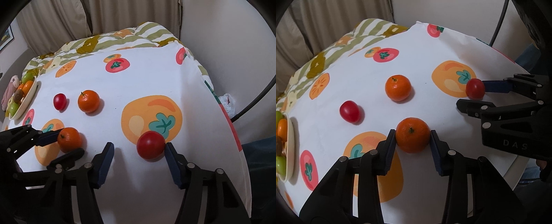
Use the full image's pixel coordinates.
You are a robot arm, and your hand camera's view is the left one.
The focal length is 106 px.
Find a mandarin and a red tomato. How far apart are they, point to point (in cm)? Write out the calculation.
Mandarin: at (69, 139), depth ≈ 11.3 cm
Red tomato: at (151, 144), depth ≈ 10.8 cm
Difference across the image ≈ 10.1 cm
Depth difference = 11.3 - 10.8 = 0.5 cm
Straight-line distance = √(difference across the image² + depth difference²) = √(10.1² + 0.5²) = 10.1 cm
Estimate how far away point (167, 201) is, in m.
0.094
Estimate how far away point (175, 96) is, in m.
0.165
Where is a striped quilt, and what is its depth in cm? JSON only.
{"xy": [120, 39], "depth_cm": 61.8}
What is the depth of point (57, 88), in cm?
21.2
